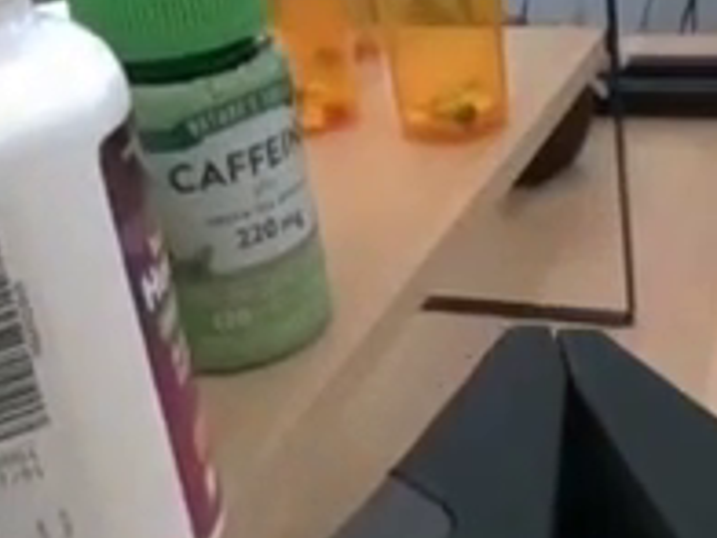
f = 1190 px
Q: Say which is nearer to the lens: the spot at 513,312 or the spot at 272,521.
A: The spot at 272,521.
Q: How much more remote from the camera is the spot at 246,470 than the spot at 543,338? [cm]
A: ~14.6 centimeters.
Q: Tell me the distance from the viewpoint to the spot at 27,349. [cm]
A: ~18.0 centimeters.
